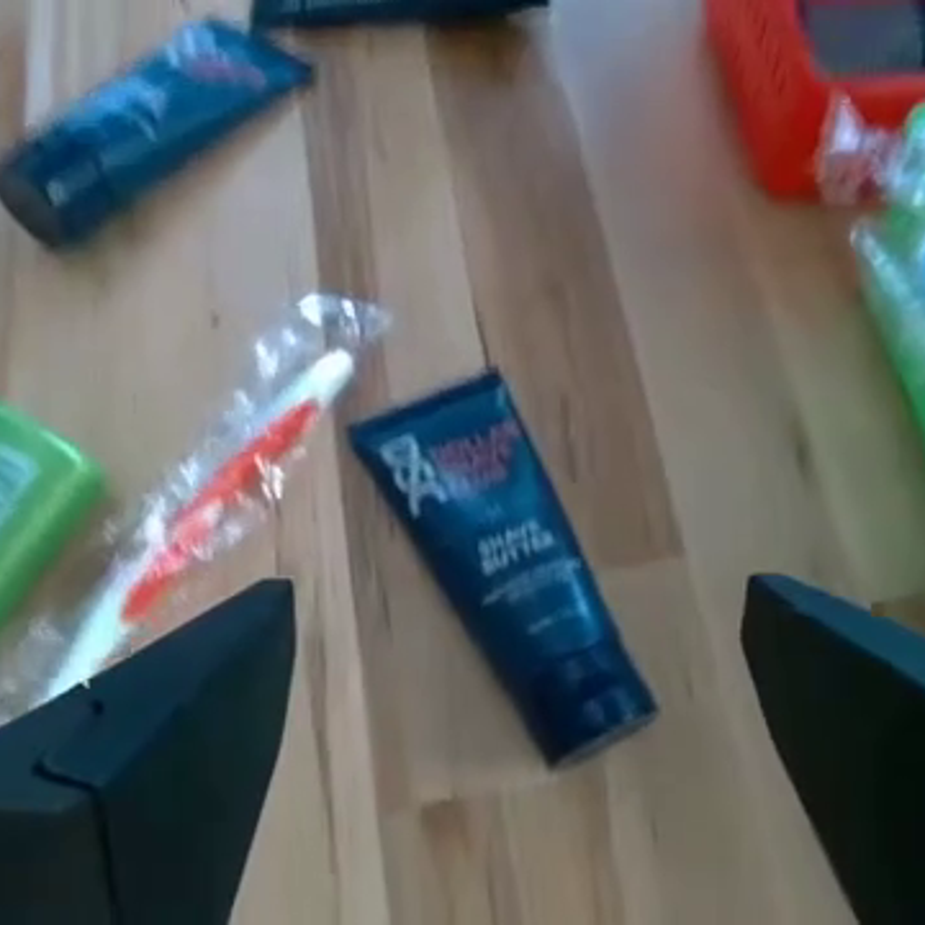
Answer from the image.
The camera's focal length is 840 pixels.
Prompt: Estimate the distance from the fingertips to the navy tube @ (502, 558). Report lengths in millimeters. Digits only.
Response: 87

